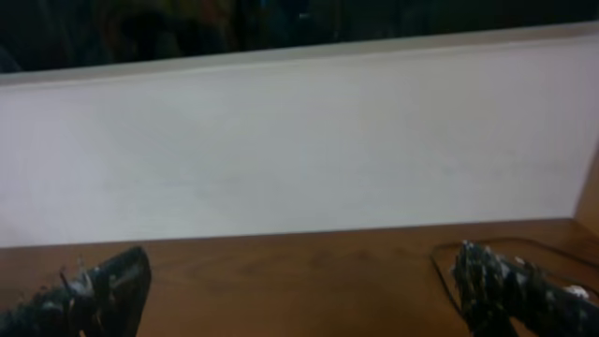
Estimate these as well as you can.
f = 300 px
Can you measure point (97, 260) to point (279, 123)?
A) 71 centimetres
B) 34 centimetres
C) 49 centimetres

C

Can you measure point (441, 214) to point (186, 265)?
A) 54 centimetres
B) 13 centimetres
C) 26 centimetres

A

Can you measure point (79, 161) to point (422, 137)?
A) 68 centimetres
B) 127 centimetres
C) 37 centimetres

A

